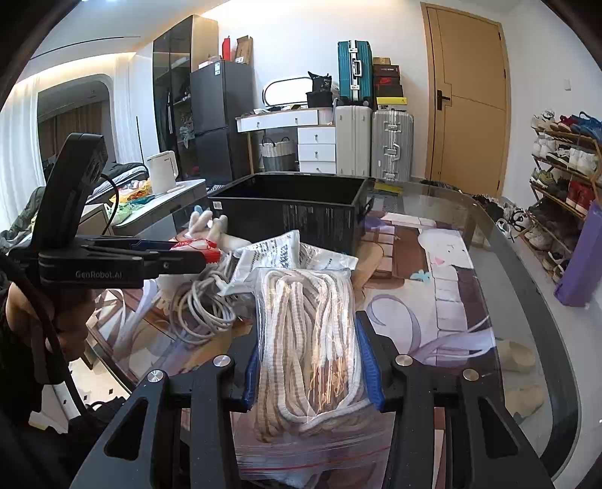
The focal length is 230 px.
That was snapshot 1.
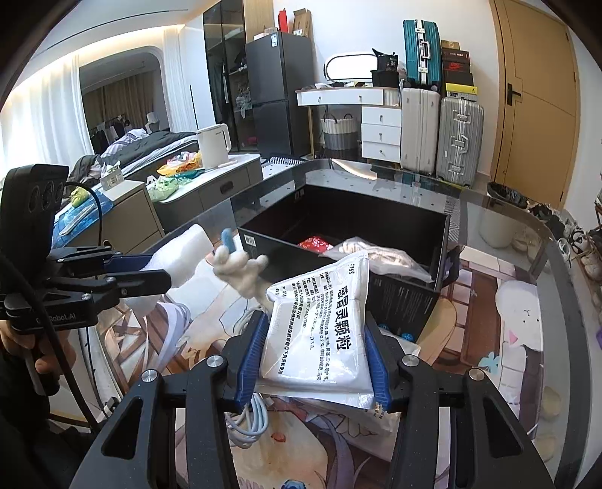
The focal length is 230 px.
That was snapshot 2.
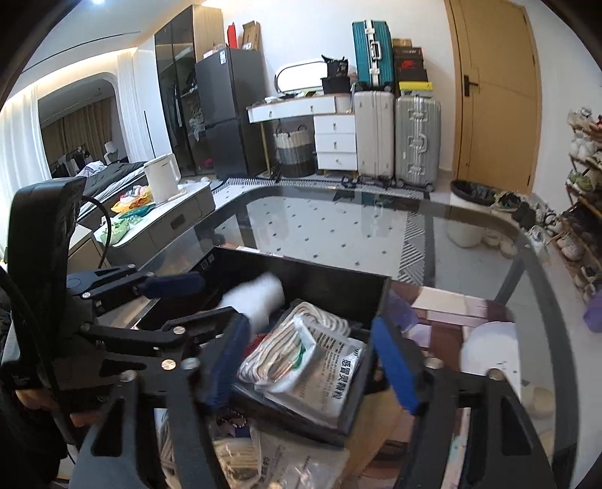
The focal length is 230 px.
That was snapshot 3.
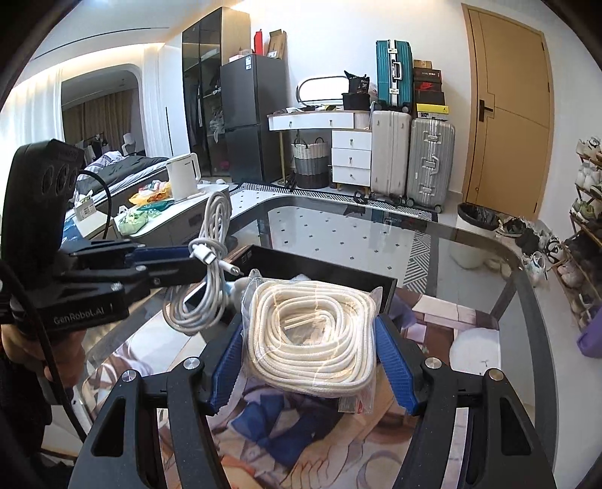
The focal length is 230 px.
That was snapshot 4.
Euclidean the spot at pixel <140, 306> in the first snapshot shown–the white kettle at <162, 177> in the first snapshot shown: 3.6ft.
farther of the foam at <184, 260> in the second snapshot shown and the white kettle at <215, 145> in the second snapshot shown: The white kettle.
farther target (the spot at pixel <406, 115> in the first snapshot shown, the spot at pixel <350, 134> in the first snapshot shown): The spot at pixel <350, 134> in the first snapshot shown.
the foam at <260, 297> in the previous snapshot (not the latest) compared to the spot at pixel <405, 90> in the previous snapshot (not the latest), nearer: The foam at <260, 297> in the previous snapshot (not the latest).
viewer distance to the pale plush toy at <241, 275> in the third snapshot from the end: 0.6ft.
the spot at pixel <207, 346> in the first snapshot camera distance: 0.5ft.
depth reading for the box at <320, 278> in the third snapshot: 0.6ft.
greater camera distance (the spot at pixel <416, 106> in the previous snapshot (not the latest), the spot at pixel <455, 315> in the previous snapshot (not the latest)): The spot at pixel <416, 106> in the previous snapshot (not the latest).
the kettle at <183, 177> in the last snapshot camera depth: 3.2ft.
